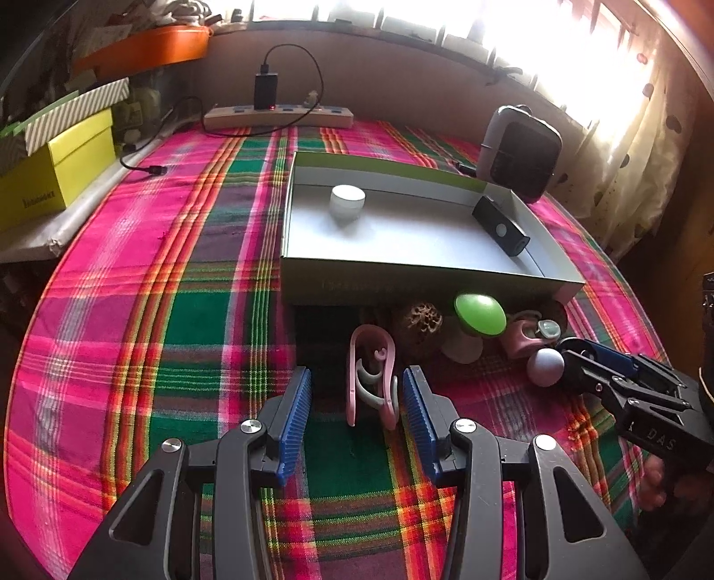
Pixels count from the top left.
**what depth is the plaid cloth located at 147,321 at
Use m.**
Approximately 0.127 m.

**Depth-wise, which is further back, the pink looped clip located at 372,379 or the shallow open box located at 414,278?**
It would be the shallow open box.

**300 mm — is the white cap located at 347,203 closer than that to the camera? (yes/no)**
Yes.

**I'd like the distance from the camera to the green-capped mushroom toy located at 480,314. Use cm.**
It's 13.6 cm away.

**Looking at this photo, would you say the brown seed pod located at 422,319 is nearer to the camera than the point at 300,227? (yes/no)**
Yes.

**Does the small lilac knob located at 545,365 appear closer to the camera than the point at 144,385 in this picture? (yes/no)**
No.

